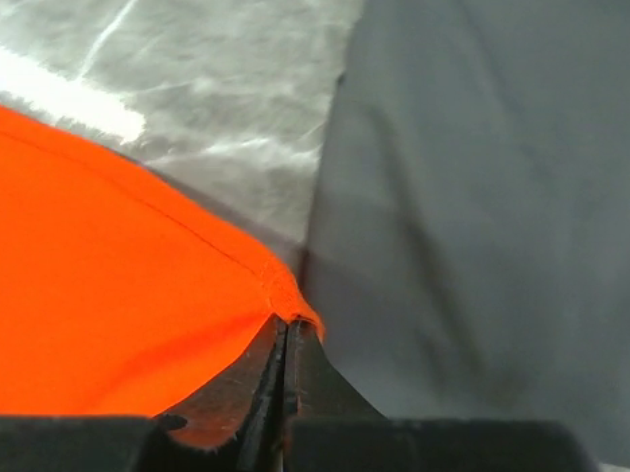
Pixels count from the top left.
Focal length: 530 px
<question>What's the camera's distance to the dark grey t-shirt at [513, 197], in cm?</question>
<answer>22.0cm</answer>
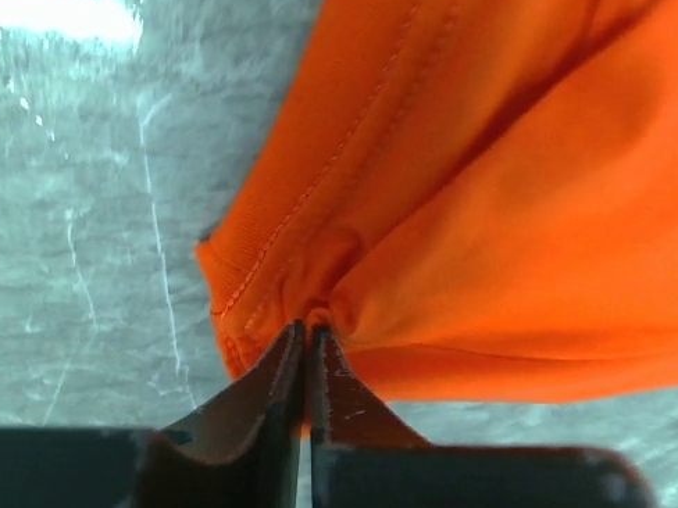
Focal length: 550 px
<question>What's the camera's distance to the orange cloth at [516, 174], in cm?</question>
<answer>14.0cm</answer>
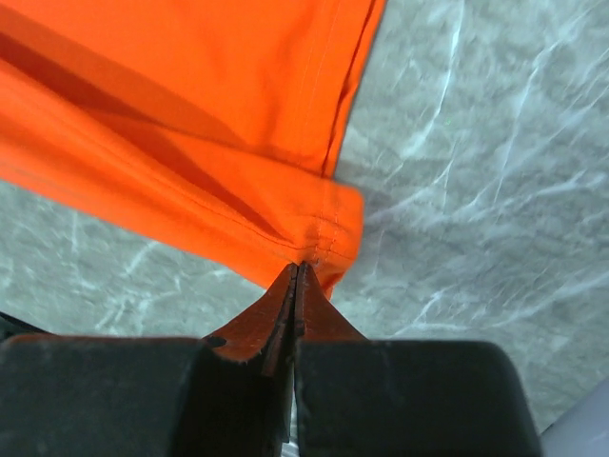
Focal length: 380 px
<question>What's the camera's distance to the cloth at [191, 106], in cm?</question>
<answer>17.3cm</answer>
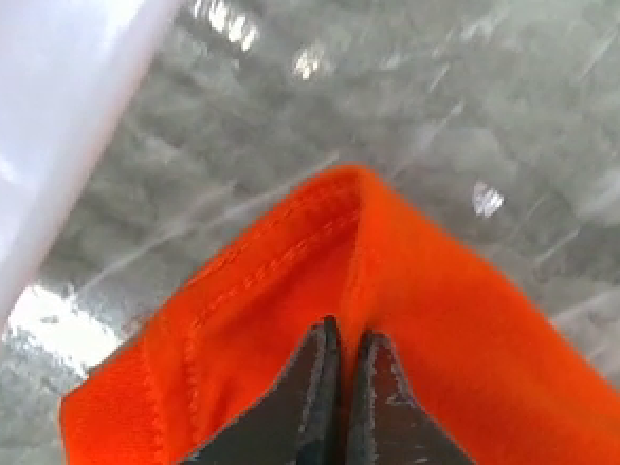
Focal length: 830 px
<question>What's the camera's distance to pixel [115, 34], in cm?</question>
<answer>7.1cm</answer>
